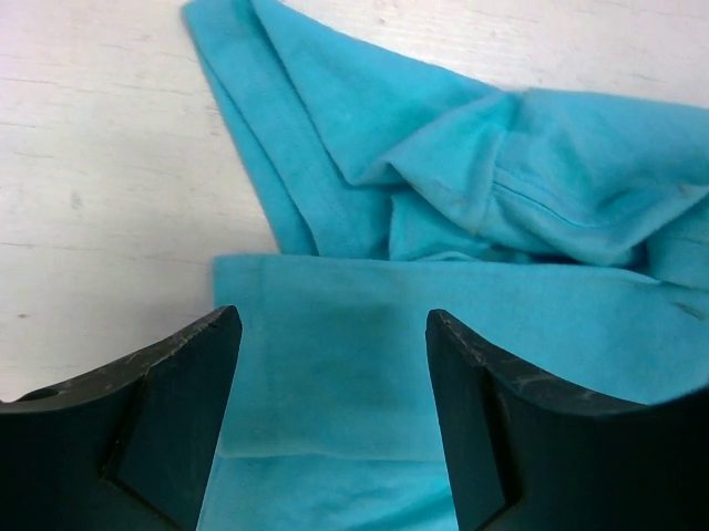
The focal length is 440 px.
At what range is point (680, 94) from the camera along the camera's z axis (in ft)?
0.68

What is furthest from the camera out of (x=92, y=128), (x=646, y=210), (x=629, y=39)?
(x=629, y=39)

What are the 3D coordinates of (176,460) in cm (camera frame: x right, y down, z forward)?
(-3.9, 4.4, 9.9)

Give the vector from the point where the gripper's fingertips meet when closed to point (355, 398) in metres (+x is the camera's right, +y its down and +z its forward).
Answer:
(0.009, 0.036, 0.026)

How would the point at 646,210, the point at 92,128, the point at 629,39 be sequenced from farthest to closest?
the point at 629,39 > the point at 92,128 > the point at 646,210

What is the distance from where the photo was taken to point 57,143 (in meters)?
0.17

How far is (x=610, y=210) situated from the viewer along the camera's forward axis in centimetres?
16.6

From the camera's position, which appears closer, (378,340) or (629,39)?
(378,340)

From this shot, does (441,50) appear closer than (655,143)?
No

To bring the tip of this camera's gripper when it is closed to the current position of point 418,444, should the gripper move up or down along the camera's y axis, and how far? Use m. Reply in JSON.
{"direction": "down", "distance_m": 0.055}

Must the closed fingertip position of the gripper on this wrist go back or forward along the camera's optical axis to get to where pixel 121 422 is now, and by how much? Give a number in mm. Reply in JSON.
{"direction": "back", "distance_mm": 74}

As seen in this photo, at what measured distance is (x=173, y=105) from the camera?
0.18m

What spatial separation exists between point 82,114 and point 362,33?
12.2cm

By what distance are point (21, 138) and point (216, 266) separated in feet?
0.30

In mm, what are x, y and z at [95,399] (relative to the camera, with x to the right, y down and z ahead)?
(-42, 22, 71)

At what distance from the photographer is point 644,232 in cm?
15.2

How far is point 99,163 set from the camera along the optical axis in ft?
0.58

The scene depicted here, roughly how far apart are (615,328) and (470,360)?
0.10 metres

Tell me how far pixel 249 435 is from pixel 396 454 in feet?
0.20

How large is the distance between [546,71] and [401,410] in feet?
0.54

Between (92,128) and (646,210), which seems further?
(92,128)

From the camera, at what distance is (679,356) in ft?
0.52

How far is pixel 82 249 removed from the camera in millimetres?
178

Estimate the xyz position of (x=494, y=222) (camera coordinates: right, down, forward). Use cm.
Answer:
(5.5, -1.7, 16.2)

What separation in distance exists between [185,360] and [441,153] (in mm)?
112

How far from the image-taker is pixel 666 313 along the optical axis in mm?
159

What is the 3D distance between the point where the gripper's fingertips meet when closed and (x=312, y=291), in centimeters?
2.8
